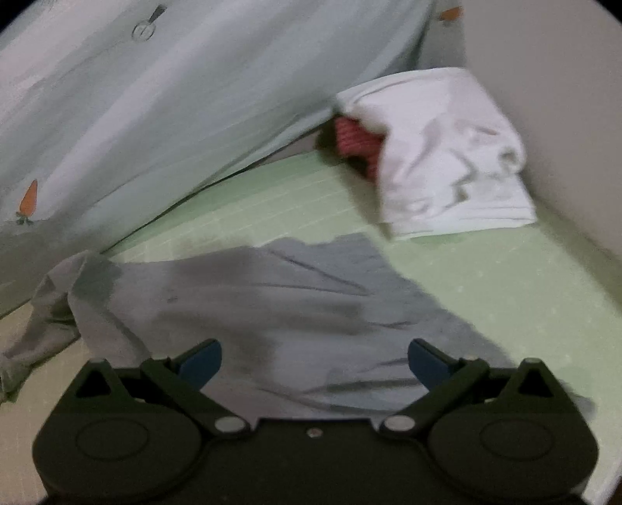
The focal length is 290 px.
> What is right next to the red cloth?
A white cloth bundle is right next to the red cloth.
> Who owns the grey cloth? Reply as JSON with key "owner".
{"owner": "can't tell from the photo"}
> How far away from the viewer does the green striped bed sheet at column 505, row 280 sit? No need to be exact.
281 mm
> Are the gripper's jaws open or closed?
The gripper's jaws are open.
